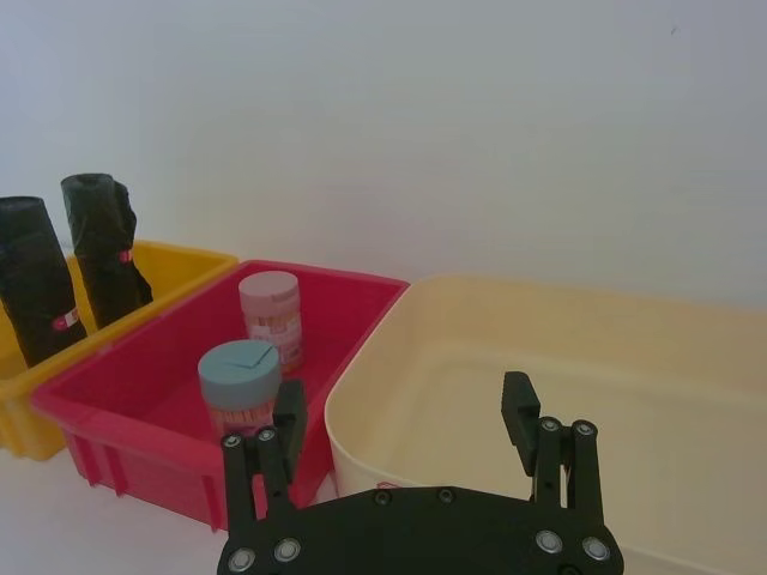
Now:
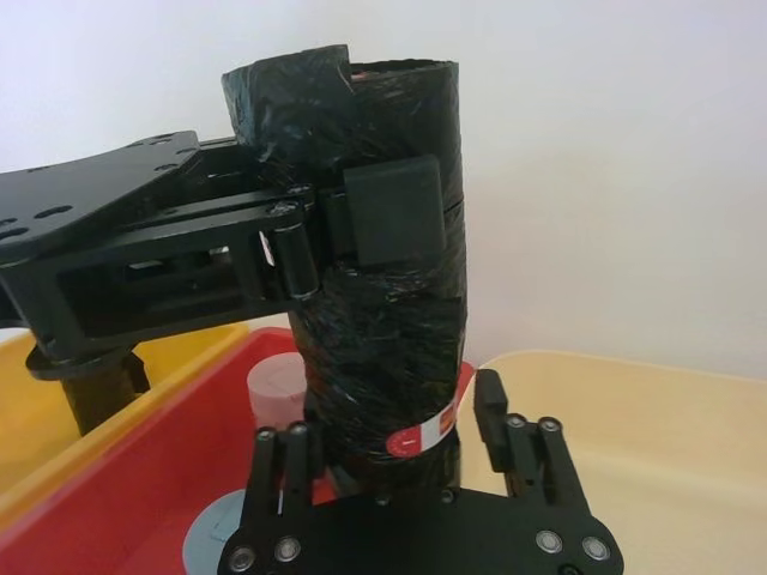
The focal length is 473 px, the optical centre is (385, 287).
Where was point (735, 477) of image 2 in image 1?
[605, 366]
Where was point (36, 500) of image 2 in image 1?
[87, 356]
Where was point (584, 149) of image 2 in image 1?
[500, 118]
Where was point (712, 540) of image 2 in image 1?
[579, 404]
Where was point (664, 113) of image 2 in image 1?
[555, 91]
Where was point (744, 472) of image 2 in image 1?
[611, 362]
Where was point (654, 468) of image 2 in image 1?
[549, 363]
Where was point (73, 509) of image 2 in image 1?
[113, 363]
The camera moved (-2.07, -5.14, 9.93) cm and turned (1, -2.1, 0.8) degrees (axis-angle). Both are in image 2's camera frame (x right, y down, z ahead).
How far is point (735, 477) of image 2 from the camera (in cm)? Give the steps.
Same point in image 1: (605, 366)
Lens distortion: small
With the camera's turn undone = (605, 366) rotated by (-1, 2.1, -0.8) degrees = (628, 373)
Parallax in x = 628 - 735 = -107 px
Pixels from centre = 628 - 385 = 243 px
Depth = (focal length × move right - pixels from centre × move ahead) / parallax = (473 × (-2.07) - 243 × 9.93) / (-107) = (-979.11 - 2412.99) / (-107) = -3392.1 / (-107) = 31.7 cm
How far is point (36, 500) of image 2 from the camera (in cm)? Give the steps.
Same point in image 1: (87, 356)
Lens distortion: small
With the camera's turn undone = (87, 356) rotated by (-1, 2.1, -0.8) degrees = (111, 367)
Parallax in y = 367 - 500 = -133 px
Pixels from centre = 367 - 287 = 80 px
Depth = (focal length × move down - pixels from centre × move ahead) / parallax = (473 × (-5.14) - 80 × 9.93) / (-133) = (-2431.22 - 794.4) / (-133) = -3225.62 / (-133) = 24.3 cm
